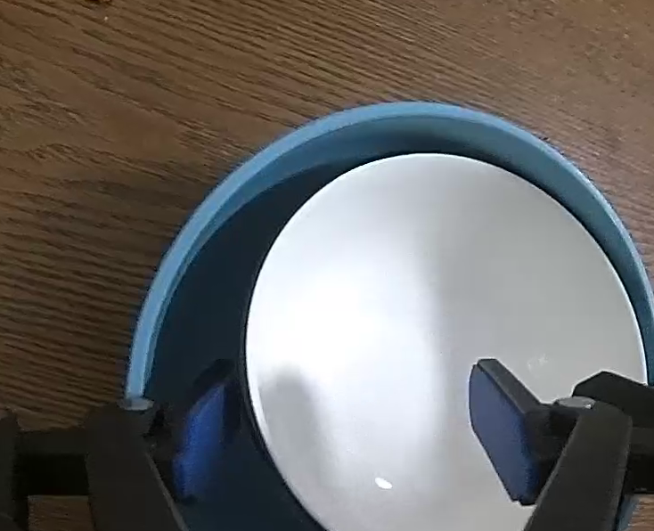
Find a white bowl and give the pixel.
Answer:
(406, 294)

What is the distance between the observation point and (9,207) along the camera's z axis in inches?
8.00

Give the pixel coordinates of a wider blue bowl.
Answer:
[182, 260]

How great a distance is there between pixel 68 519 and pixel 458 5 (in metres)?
0.26

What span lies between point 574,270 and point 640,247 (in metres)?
0.14

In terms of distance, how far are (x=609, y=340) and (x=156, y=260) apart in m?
0.15

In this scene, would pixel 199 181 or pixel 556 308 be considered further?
pixel 199 181

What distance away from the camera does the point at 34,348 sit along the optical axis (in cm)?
20.3

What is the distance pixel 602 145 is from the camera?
293 mm

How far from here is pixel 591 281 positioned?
0.18 metres

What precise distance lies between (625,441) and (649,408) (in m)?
0.08

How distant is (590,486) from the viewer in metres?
0.08

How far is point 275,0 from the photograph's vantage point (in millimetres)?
242

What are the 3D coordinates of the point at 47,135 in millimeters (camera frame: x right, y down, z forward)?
(-95, -42, 209)

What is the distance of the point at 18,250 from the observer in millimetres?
203

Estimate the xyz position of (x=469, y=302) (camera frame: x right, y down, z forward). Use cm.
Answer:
(3.9, 1.0, 18.1)

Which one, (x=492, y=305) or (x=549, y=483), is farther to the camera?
(x=492, y=305)

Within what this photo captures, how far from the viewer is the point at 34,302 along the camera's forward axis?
0.20 m

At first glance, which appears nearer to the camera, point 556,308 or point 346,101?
point 556,308
